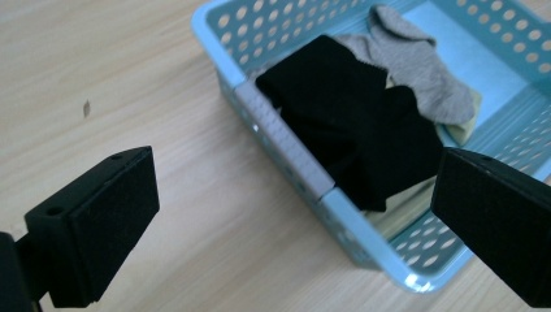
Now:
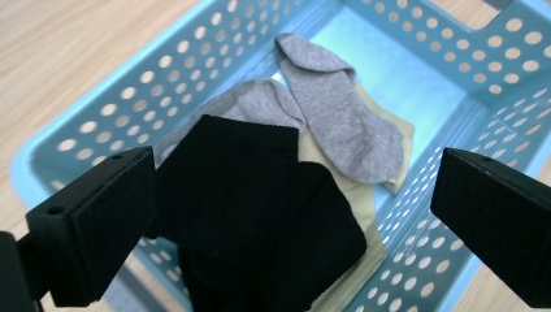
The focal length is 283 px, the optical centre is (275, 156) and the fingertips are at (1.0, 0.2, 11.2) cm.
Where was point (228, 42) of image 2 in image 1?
out of view
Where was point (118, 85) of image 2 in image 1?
out of view
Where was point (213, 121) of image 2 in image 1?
[328, 40]
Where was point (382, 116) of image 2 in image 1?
[458, 79]
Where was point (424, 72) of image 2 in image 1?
[491, 60]
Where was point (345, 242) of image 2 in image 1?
[426, 153]
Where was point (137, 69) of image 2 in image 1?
out of view
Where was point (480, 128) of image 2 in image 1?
[537, 112]
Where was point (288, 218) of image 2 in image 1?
[381, 125]
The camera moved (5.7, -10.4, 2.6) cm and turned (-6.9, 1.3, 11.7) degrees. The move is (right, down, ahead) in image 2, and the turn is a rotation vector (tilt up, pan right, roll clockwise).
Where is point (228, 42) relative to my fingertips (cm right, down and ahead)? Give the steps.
In image 1: out of view, so can't triangulate
Estimated depth ≈ 21.5 cm
Right of the camera = (x - centre x) × depth / focal length = (228 - 275) × 21.5 / 283 = -3.6 cm
Down from the camera = (y - centre y) × depth / focal length = (42 - 156) × 21.5 / 283 = -8.7 cm
Offset = (right, down, depth) - fingertips = (-3.6, -8.7, 21.5) - (1.0, 0.2, 11.2) = (-4.6, -8.9, 10.3) cm
Between the fingers? no
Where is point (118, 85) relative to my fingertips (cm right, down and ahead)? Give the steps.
In image 1: out of view, so can't triangulate
Estimated depth ≈ 16.2 cm
Right of the camera = (x - centre x) × depth / focal length = (118 - 275) × 16.2 / 283 = -9.0 cm
Down from the camera = (y - centre y) × depth / focal length = (85 - 156) × 16.2 / 283 = -4.1 cm
Offset = (right, down, depth) - fingertips = (-9.0, -4.1, 16.2) - (1.0, 0.2, 11.2) = (-10.0, -4.3, 5.0) cm
Between the fingers? no
